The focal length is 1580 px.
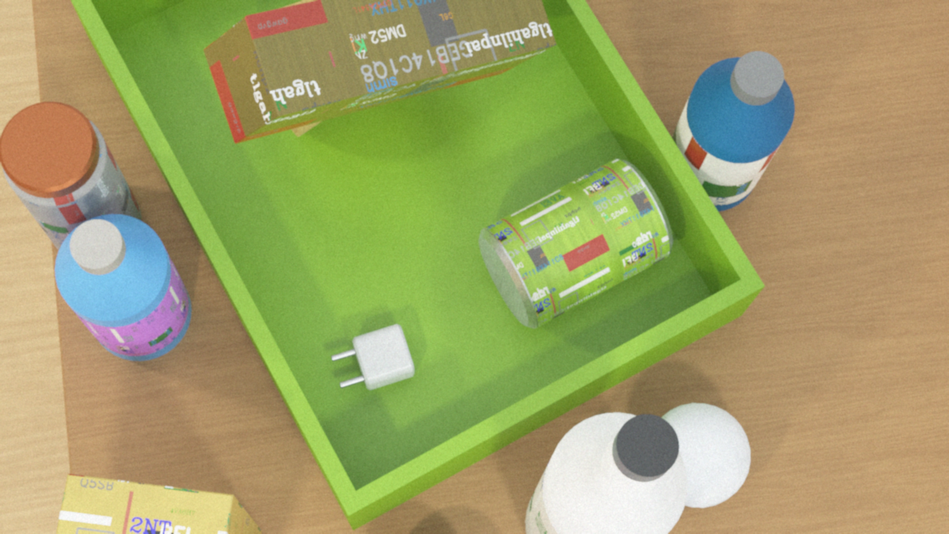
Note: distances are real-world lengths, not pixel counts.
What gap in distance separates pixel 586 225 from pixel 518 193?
0.313 ft

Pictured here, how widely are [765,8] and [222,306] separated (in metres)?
0.443

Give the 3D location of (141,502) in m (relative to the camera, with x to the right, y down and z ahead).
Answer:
(-0.181, 0.128, 0.860)

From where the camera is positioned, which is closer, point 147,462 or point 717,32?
point 147,462

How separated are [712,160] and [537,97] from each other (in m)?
0.158

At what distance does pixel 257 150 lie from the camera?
3.591 feet

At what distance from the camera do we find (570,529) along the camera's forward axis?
845 millimetres

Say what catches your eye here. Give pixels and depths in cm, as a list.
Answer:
- box (363,55): 94.7 cm
- jar (62,169): 92.8 cm

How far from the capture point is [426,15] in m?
0.975

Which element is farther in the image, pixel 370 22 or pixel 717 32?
pixel 717 32

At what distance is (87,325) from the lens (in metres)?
0.983

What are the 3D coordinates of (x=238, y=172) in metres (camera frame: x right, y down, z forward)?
(-0.163, -0.065, 1.089)

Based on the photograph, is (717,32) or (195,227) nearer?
(195,227)

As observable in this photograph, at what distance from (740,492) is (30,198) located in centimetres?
49.1

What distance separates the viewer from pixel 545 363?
105.9 cm

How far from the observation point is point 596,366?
3.235 ft

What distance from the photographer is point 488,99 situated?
1111 mm

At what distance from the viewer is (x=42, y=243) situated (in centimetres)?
183.0
